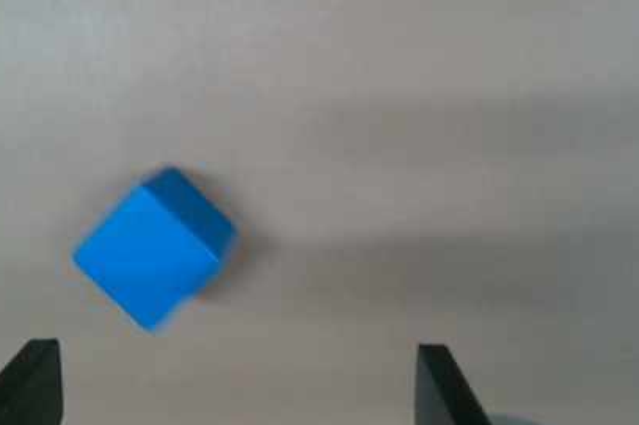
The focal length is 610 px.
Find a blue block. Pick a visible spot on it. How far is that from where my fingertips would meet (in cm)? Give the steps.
Where the fingertips would meet: at (245, 359), depth ≈ 16.4 cm
Blue block: at (164, 239), depth ≈ 26.5 cm
Ahead = object depth − fingertip depth = 26.5 − 16.4 = 10.1 cm
Right of the fingertips ≈ -4.2 cm
Down from the fingertips ≈ -1.6 cm
Total distance = √(ahead² + right² + down²) = √(10.1² + (-4.2)² + (-1.6)²) = 11.1 cm
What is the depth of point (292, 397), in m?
0.323
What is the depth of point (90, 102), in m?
0.309
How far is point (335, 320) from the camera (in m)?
0.317
